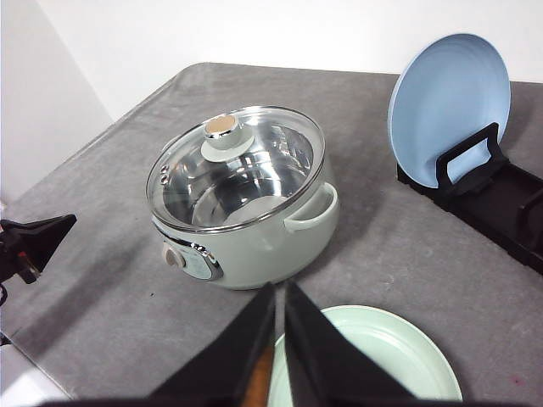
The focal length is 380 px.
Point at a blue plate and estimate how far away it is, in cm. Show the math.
Pixel: (451, 92)
Endpoints: (392, 147), (503, 62)
Apparent span = √((503 − 392)² + (147 − 62)²) = 140 px
True span ≈ 19.3 cm
Depth = focal length × true span / apparent span = 380 × 19.3 / 140 = 52.4 cm
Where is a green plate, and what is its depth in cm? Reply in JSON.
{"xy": [394, 343], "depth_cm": 41.5}
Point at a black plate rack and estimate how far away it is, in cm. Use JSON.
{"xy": [496, 198], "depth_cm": 51.4}
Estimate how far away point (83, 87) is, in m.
1.462
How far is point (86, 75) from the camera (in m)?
1.477
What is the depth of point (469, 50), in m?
0.500
